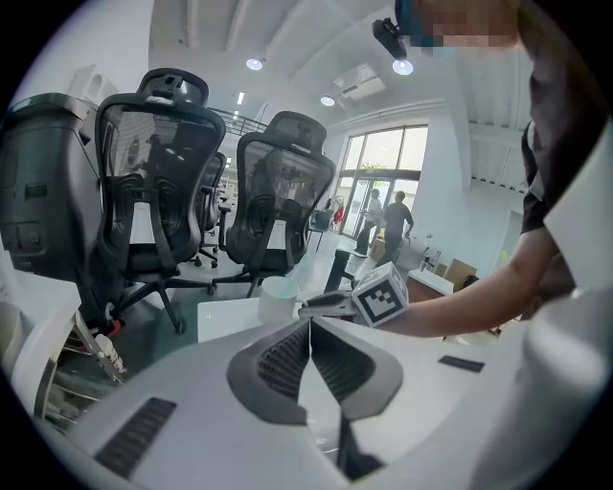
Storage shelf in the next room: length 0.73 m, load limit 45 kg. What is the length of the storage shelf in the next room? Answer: The storage shelf is 0.73 m long.
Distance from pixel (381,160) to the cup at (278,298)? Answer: 5.59 m
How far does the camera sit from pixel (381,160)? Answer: 4.19 m
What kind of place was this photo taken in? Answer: A bright indoor office or workshop
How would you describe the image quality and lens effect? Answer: Slightly soft, with fisheye distortion and dark corners
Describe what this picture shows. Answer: A fisheye view over a gripper's dark jaws shows a person reaching in beside a cube with a black-and-white marker, with mesh office chairs and two people near a glass door in the background.
